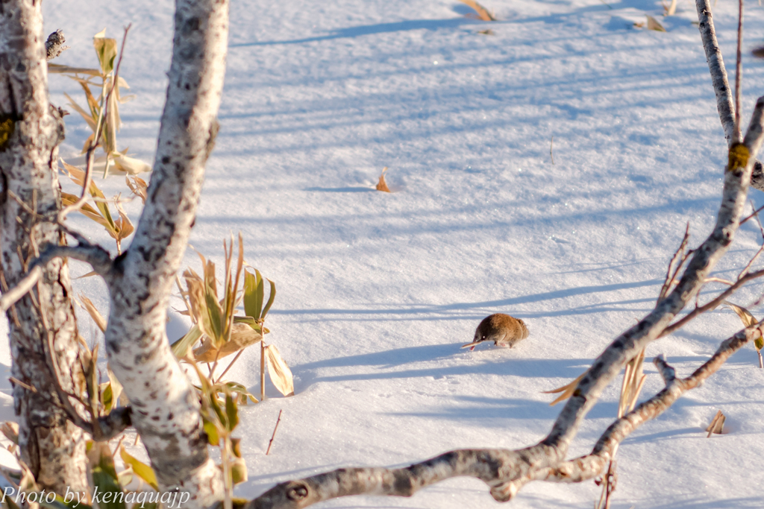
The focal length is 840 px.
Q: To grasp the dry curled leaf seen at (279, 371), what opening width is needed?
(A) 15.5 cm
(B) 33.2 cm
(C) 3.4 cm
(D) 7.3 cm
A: C
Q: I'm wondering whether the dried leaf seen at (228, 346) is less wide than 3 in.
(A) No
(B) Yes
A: B
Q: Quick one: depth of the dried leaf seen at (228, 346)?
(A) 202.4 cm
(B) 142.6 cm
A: B
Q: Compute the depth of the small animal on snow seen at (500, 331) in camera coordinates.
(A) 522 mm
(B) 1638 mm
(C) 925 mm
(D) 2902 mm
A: B
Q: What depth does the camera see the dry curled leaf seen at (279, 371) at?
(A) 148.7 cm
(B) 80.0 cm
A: A
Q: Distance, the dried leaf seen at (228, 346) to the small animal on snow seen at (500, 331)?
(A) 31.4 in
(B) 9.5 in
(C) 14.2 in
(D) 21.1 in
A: D
